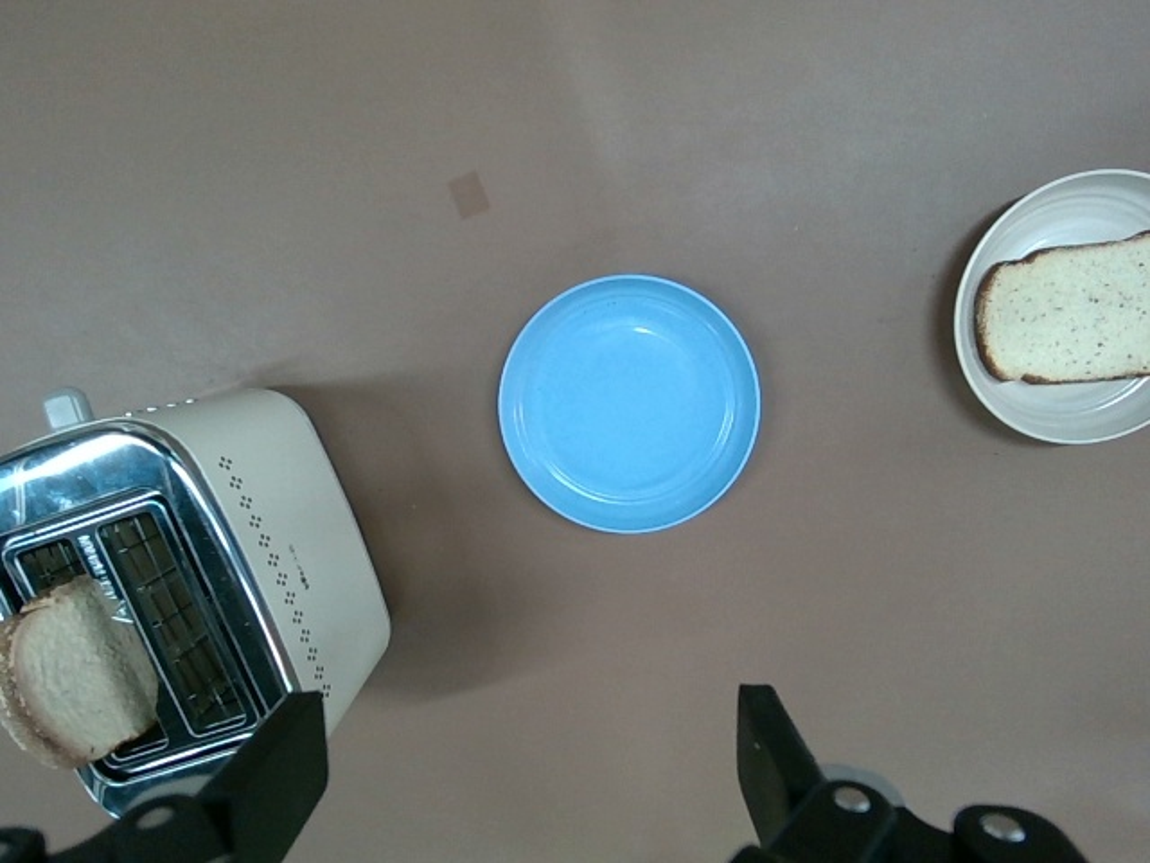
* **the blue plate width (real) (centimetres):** 19.8
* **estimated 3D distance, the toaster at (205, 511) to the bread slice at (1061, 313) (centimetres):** 59.7
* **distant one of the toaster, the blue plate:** blue plate
